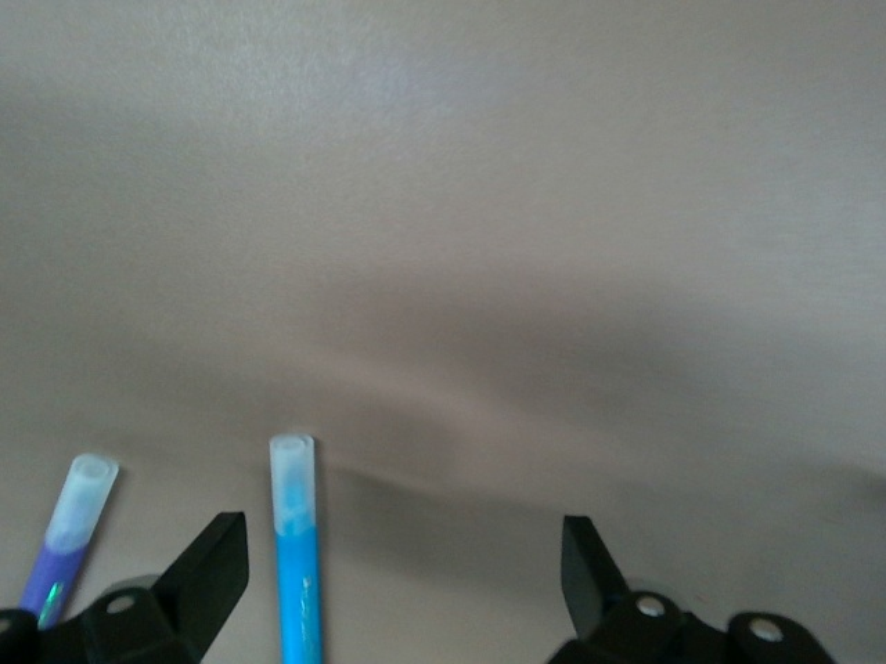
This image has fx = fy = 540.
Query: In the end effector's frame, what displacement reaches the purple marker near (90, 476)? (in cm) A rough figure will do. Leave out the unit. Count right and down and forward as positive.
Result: (-12, 0, 4)
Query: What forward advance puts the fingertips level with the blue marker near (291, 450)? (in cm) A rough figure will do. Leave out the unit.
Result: 4
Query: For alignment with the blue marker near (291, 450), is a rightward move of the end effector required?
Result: No
